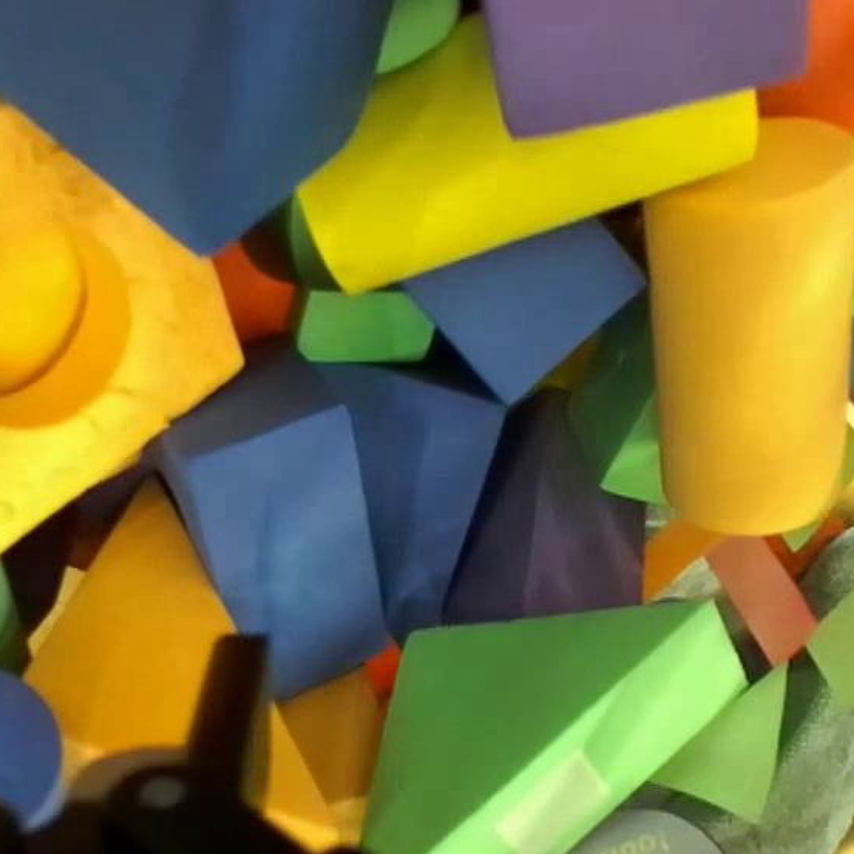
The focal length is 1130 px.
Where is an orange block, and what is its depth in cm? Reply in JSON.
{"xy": [260, 295], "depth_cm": 25.8}
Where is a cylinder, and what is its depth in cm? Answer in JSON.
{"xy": [748, 229], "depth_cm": 20.7}
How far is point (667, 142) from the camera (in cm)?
19.9
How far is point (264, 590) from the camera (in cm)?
25.6
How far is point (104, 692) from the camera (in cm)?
23.3
